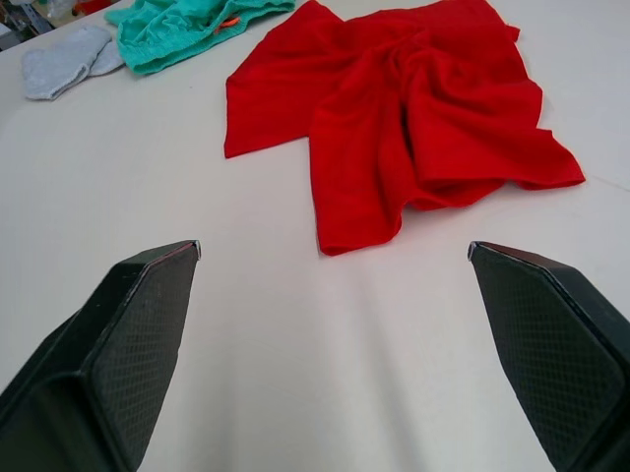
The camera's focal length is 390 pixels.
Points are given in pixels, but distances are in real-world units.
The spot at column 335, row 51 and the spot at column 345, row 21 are 4.5 centimetres apart.
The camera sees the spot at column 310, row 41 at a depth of 38.9 centimetres.
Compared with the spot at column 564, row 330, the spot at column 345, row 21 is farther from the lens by 33.4 centimetres.
